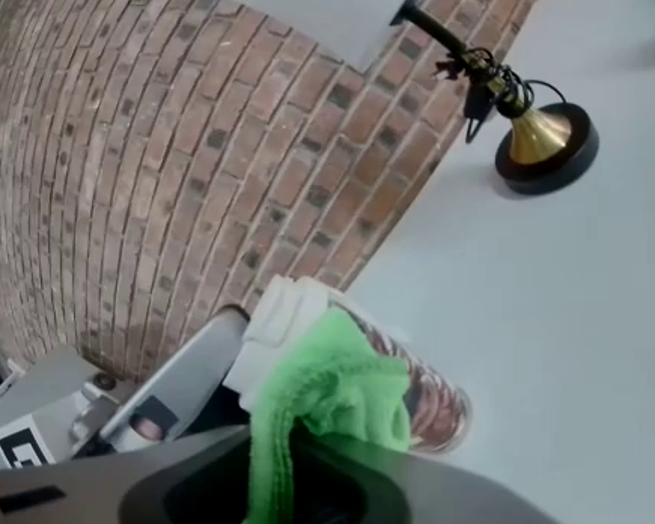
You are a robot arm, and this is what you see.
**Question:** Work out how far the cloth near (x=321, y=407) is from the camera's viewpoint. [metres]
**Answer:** 0.088 m

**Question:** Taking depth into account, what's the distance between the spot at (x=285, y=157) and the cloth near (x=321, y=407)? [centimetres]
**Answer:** 45.6 cm

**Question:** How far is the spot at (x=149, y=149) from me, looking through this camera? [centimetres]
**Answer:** 39.4 cm

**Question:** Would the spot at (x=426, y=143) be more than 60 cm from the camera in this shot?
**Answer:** No

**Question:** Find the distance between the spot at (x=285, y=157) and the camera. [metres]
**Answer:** 0.444 m

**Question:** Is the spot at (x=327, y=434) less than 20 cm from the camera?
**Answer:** Yes

